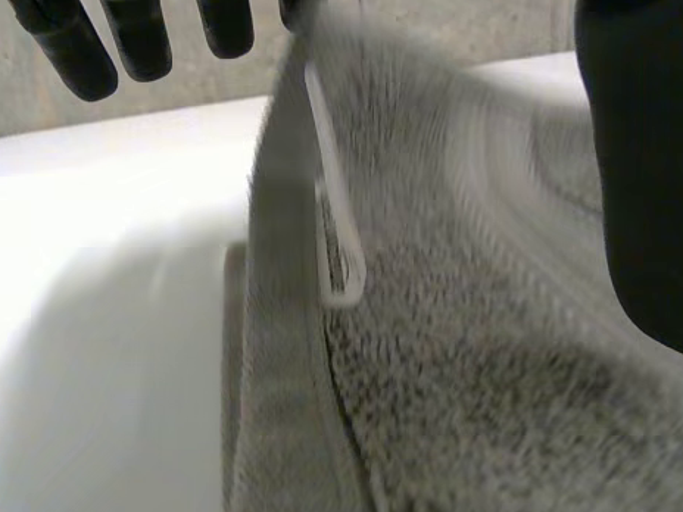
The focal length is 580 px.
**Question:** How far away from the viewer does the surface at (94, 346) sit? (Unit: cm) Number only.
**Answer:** 18.9

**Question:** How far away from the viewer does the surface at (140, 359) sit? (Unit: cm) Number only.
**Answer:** 18.1

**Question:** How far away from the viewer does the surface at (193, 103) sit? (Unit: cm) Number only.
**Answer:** 51.0

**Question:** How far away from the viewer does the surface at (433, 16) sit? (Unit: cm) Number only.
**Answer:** 51.5

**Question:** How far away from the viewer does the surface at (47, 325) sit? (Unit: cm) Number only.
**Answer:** 20.2

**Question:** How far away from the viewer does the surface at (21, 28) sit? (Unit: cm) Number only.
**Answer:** 46.1

